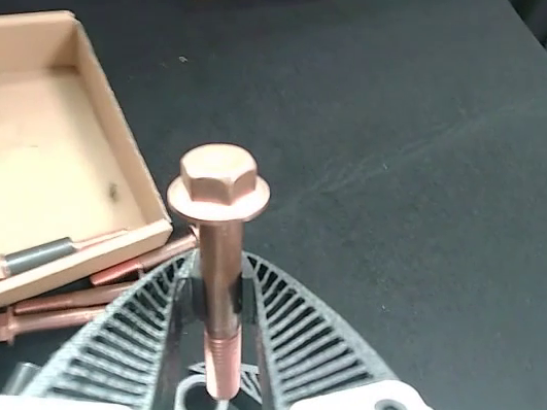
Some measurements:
Please tell me the depth of the bolt at pixel (219, 179) as seen from the camera. (Unit: cm) Format: JSON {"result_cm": 10.0}
Where along the depth axis is the spot at pixel (308, 205), counting from the camera, in cm? Format: JSON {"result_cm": 34.9}
How far away from the viewer does the spot at pixel (400, 369) sit, in cm? Format: JSON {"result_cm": 32.1}
What's the range from the camera to the spot at pixel (260, 284), in cm? Format: JSON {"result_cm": 11.4}
